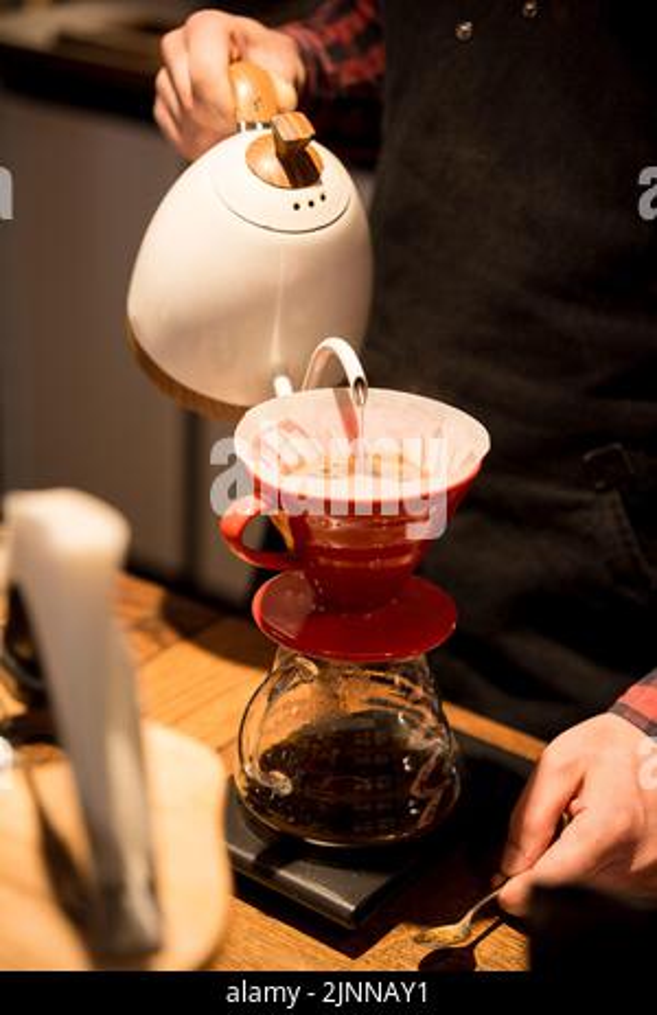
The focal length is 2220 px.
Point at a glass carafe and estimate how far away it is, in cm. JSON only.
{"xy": [347, 750], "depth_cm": 124.6}
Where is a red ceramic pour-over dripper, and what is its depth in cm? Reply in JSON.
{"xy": [353, 518], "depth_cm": 111.1}
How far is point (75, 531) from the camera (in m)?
0.856
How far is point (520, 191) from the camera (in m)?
1.476
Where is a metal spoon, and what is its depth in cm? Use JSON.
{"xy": [456, 928], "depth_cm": 117.0}
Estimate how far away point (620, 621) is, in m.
1.536
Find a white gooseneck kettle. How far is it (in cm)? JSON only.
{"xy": [250, 259], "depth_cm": 122.0}
